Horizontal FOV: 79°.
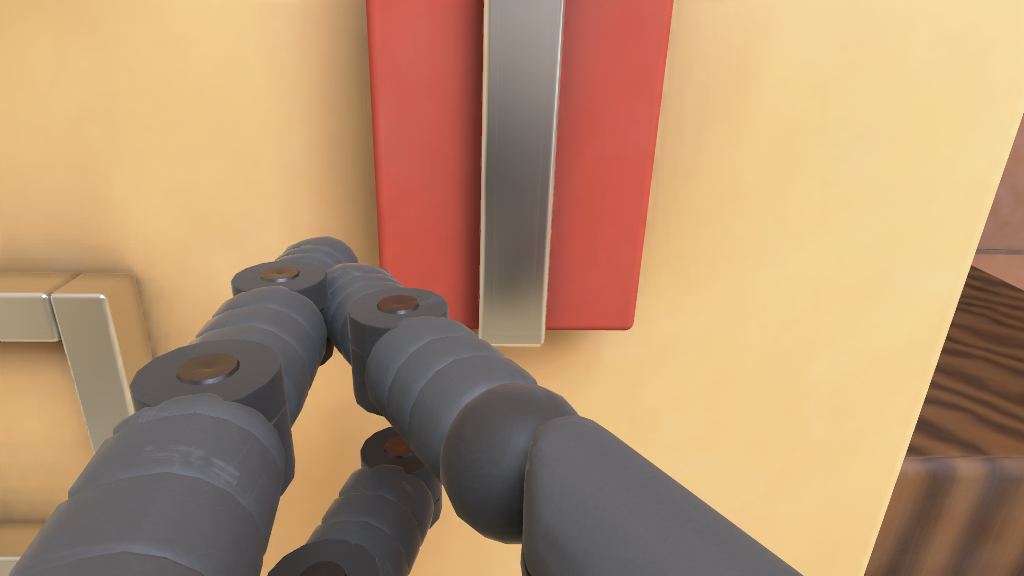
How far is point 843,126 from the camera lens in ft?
0.688

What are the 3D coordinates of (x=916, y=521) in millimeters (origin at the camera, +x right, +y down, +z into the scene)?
(274, 158, 418)

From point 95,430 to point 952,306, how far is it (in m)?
0.322

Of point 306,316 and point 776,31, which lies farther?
point 776,31

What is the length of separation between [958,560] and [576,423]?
509mm

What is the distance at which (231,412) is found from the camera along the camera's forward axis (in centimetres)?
7.1

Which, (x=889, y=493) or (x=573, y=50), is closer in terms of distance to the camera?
(x=573, y=50)

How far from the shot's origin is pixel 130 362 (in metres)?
0.214

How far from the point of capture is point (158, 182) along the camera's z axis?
20.5 cm

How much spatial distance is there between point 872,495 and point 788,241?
13.4 centimetres

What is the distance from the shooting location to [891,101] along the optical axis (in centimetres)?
20.7

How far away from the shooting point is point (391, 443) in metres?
0.125

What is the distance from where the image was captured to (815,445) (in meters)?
0.262

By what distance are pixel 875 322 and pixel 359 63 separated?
212 millimetres

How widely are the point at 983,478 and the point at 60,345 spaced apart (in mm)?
519

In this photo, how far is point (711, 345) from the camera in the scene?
0.240 m

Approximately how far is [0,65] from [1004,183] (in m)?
1.462

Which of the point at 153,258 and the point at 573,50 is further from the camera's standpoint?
the point at 153,258

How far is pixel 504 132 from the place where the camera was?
0.160 meters

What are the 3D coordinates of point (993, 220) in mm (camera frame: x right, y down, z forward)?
(929, -130, 1190)

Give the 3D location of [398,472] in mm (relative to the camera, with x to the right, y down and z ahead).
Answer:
(-21, 35, 117)

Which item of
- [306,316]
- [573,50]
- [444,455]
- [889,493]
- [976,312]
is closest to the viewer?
[444,455]

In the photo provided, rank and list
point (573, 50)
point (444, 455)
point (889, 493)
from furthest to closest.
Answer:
point (889, 493) → point (573, 50) → point (444, 455)
